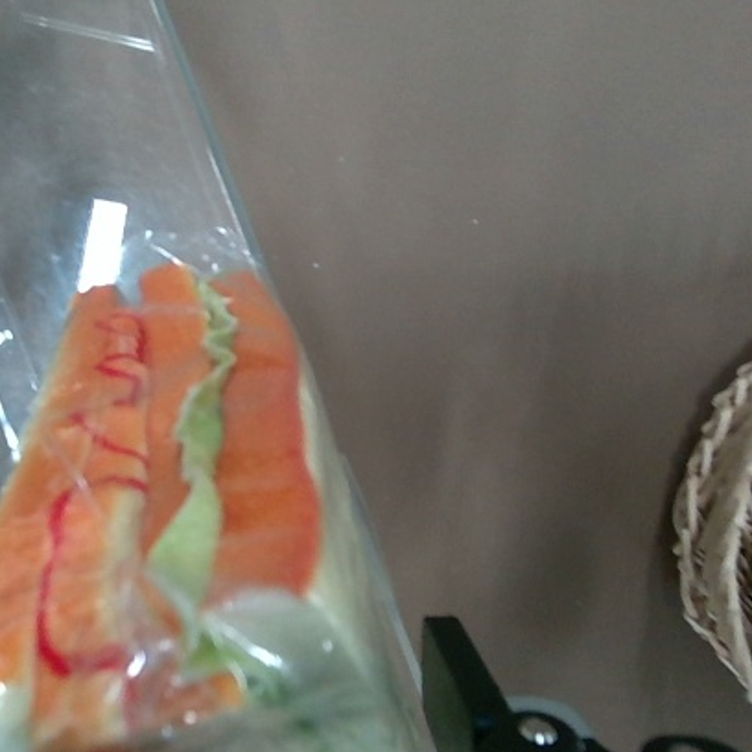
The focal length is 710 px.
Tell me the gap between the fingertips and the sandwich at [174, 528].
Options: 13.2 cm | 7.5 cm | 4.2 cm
7.5 cm
